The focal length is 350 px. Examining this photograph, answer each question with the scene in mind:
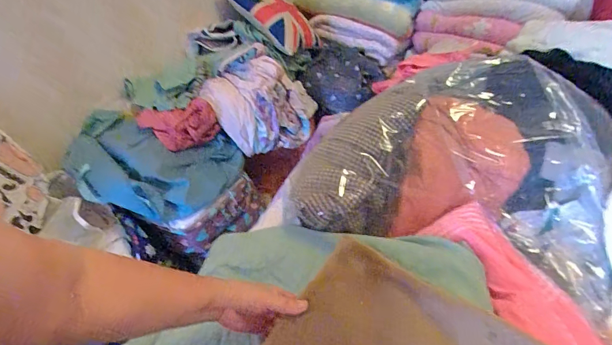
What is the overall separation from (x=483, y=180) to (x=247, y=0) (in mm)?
1207

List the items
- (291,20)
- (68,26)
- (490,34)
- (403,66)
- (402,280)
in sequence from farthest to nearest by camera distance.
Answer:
1. (490,34)
2. (291,20)
3. (68,26)
4. (403,66)
5. (402,280)

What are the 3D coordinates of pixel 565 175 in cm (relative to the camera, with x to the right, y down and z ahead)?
(40.7, 0.5, 55.2)

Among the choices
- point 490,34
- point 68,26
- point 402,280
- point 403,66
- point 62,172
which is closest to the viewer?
point 402,280

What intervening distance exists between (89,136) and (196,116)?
1.175 feet

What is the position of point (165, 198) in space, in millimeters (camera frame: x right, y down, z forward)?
(-425, 79, 1065)

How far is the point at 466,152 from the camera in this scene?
58.5 cm

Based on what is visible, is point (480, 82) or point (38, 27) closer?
point (480, 82)

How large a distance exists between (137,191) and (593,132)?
3.562 ft

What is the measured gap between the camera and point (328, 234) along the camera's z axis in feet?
1.840

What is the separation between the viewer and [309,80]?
159.4 cm

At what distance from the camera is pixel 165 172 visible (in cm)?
109.6

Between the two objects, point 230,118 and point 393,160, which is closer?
point 393,160

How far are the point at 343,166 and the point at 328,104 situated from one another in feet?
3.558

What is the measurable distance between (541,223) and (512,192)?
6.9 centimetres

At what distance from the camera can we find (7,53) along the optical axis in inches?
44.04

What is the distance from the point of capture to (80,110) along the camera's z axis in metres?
1.216

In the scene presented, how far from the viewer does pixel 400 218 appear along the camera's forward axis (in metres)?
0.580

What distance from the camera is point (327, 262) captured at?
512mm

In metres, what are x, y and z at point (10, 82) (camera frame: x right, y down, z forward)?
(-0.934, -0.285, 1.113)

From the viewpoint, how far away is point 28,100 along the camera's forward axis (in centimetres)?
113.0

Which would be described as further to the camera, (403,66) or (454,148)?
(403,66)

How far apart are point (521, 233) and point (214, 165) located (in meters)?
0.946
